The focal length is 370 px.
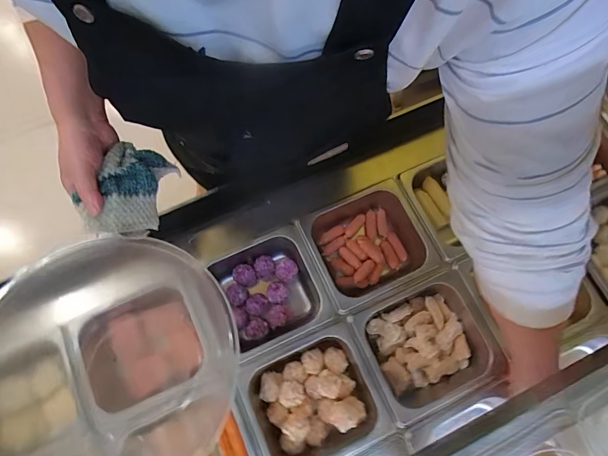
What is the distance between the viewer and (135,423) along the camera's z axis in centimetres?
48.1

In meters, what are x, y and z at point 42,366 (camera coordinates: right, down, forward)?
(-0.373, 0.198, 0.532)

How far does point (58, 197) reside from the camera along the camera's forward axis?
203.7 cm

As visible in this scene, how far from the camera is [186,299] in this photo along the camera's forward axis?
0.527 metres

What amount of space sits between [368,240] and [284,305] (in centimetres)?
17.2

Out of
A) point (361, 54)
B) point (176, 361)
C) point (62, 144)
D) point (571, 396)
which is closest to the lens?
point (361, 54)

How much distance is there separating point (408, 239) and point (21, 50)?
2573 millimetres

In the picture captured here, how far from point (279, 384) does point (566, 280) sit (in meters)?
0.387

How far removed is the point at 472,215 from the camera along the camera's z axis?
310 mm

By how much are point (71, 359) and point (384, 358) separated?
0.437 metres

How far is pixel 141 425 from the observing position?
47.9 centimetres

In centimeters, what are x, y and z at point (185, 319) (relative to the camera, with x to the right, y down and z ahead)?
(-18.1, 14.1, 56.9)

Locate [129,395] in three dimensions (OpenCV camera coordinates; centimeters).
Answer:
(-23.9, 22.9, 50.8)

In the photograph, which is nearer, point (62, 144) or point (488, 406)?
point (62, 144)

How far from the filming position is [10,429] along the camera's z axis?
0.511 m

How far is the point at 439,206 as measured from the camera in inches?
23.41

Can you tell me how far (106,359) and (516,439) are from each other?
1.635ft

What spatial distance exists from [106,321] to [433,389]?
19.21 inches

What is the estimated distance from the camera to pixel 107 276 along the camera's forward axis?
508mm

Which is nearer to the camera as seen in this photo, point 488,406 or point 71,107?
point 71,107

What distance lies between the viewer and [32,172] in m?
2.001

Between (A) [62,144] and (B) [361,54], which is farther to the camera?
(A) [62,144]

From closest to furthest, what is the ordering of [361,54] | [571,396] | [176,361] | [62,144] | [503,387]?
[361,54], [571,396], [62,144], [503,387], [176,361]
